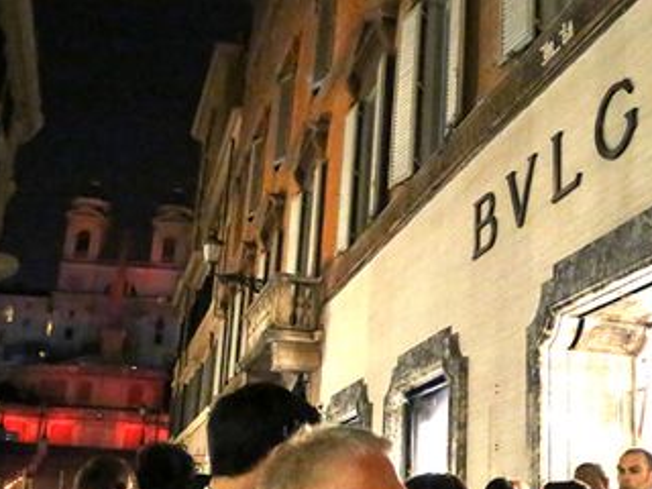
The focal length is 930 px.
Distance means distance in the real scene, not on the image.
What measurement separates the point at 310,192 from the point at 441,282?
24.6ft

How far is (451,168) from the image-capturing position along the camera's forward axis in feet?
33.0

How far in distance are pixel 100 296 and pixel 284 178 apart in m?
52.6

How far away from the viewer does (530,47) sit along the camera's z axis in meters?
8.46

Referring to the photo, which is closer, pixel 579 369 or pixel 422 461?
pixel 579 369

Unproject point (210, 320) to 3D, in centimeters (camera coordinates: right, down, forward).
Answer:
(-343, 232, 2860)

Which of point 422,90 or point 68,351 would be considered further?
point 68,351

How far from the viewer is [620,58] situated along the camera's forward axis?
6755mm

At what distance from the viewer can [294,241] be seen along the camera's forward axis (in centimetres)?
1792

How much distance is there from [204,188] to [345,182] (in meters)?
25.3

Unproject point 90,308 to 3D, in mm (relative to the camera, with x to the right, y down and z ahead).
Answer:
(-16911, 4702, 69926)

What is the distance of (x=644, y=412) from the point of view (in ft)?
24.9

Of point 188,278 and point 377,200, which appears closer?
point 377,200

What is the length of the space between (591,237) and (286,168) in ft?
42.0

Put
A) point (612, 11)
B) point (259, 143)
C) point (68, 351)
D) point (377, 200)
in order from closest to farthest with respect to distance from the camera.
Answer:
point (612, 11) < point (377, 200) < point (259, 143) < point (68, 351)

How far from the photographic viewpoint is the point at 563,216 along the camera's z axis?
7.30m

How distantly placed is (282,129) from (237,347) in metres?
5.17

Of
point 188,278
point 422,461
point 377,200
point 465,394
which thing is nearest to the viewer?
point 465,394

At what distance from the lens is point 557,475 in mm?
7098

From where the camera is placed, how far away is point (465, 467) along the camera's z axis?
344 inches

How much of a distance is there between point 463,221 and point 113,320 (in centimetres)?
6223

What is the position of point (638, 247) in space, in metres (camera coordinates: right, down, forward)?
(2.10, 0.02, 6.04)

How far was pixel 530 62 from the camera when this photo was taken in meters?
8.35
